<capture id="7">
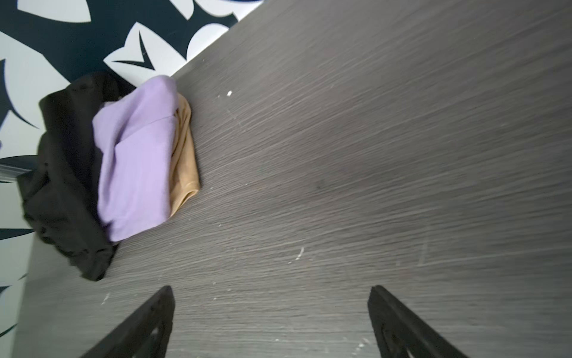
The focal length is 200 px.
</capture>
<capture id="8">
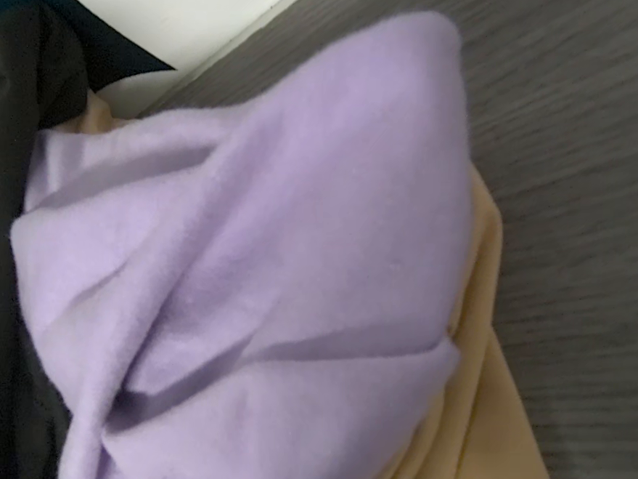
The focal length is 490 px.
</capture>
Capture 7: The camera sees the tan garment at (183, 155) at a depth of 28.3 cm.
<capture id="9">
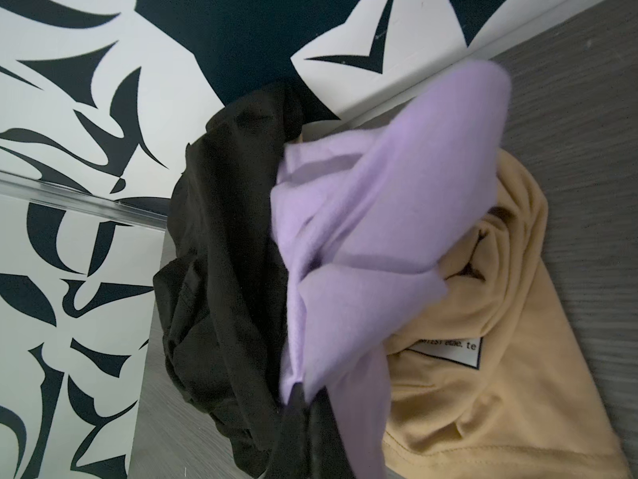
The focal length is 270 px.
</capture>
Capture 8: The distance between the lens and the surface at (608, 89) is 12.7 cm.
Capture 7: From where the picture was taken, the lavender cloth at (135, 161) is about 27.2 cm away.
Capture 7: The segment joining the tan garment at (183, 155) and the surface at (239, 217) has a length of 13.0 cm.
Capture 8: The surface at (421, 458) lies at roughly 11.5 cm from the camera.
